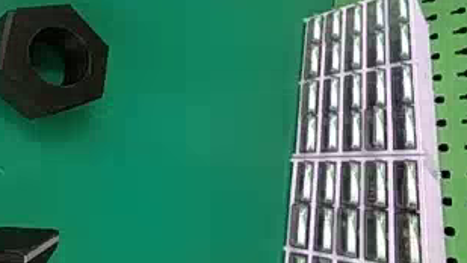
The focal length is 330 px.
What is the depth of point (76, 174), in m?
0.32
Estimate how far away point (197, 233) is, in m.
0.43
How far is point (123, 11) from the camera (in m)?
0.38
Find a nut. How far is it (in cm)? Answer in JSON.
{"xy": [9, 76], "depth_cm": 23.7}
